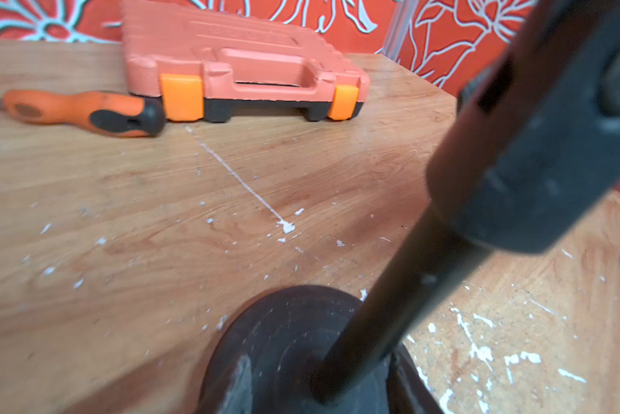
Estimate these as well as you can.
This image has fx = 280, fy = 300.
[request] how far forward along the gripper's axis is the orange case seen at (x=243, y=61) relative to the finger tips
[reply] The orange case seen at (x=243, y=61): 0.268 m.
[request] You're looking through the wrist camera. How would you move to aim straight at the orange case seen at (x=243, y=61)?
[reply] Jog 0.080 m left and 0.088 m up.
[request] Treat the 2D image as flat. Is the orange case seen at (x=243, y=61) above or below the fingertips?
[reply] The orange case seen at (x=243, y=61) appears above the fingertips in the 2D image.
